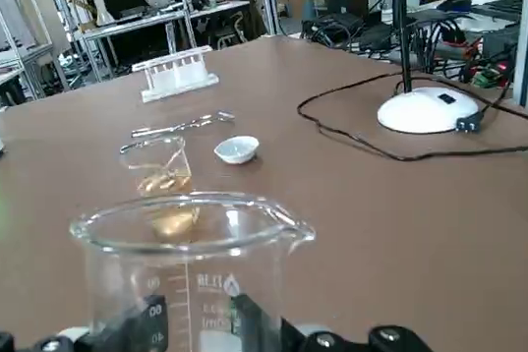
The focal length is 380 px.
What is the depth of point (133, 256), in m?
0.095
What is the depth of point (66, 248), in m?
0.481
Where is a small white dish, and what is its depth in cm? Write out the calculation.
Position in the image: (237, 150)
Edges: (215, 153), (257, 148)
Apparent size = sqrt((257 - 215)**2 + (153 - 148)**2) = 42 px
Physical size ~ 6.3 cm
Distance = focal length * physical size / apparent size = 380 * 6.3 / 42 = 57.0 cm
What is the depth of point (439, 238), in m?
0.354
